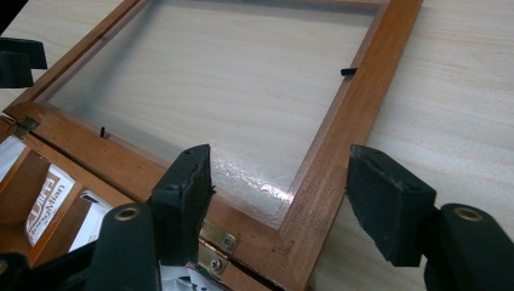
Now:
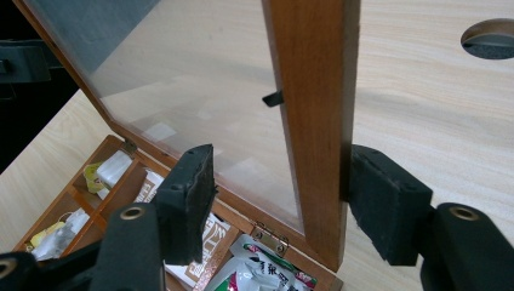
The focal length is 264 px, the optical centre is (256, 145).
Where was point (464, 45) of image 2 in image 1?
out of view
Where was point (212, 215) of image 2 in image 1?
hidden
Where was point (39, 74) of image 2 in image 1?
moved
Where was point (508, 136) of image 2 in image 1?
out of view
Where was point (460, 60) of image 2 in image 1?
out of view
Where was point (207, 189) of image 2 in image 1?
on the gripper
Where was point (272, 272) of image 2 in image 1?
out of view
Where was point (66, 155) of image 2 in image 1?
out of view
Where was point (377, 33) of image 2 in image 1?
out of view
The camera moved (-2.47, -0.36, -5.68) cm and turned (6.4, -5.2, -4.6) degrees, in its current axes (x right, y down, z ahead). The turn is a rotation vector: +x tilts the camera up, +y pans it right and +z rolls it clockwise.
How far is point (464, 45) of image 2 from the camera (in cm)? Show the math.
Same point in image 1: out of view, so can't triangulate
Estimated depth ~ 23.5 cm
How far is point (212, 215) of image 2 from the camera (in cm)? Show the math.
Same point in image 1: hidden, so can't triangulate
Estimated depth ~ 19.6 cm
